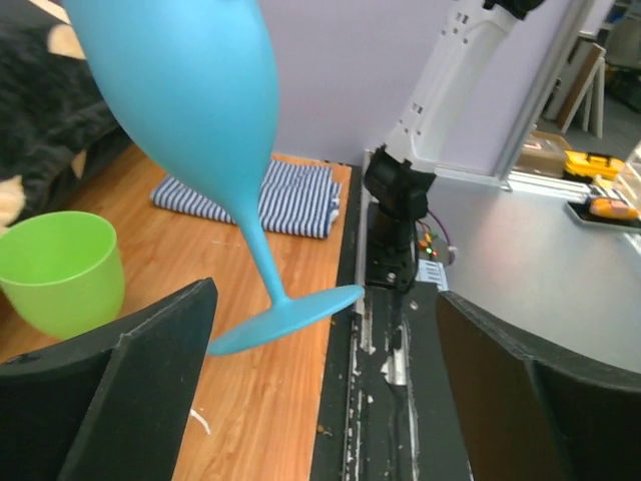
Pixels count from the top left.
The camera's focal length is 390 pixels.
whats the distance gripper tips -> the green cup 11.3 inches.
